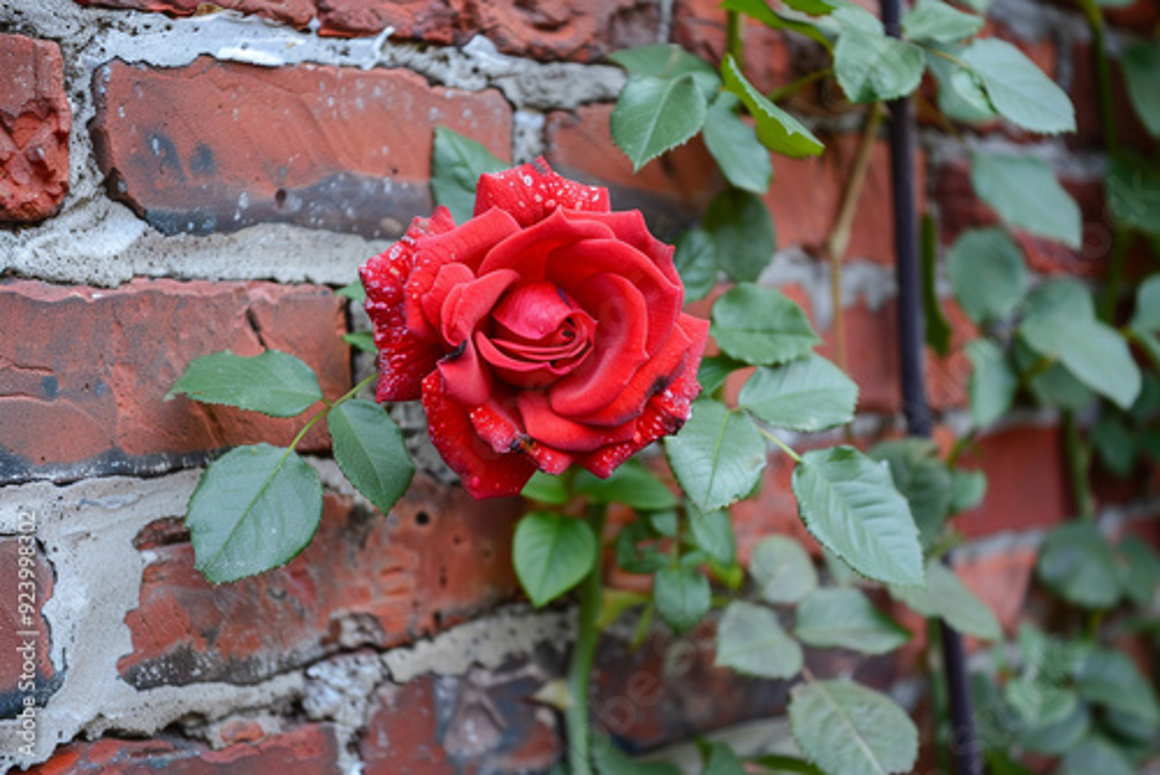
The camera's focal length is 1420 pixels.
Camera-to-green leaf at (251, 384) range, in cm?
49.9cm.
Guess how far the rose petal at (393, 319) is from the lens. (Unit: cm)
46.9cm.
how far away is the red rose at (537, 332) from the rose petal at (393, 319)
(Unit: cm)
4.9cm.
